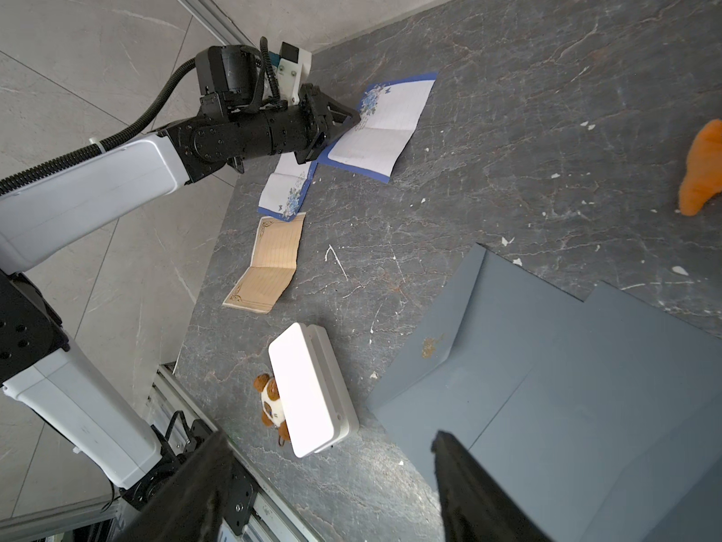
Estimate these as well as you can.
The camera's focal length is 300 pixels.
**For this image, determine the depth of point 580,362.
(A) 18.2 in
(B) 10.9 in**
B

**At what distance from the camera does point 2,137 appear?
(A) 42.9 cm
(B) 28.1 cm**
A

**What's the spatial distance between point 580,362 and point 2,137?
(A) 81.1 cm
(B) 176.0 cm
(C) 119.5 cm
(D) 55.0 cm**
A

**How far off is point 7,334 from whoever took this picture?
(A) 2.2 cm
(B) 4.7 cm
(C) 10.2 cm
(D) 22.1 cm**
D

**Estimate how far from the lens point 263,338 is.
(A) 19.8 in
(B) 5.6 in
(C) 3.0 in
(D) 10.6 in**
A

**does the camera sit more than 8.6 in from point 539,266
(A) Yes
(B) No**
A

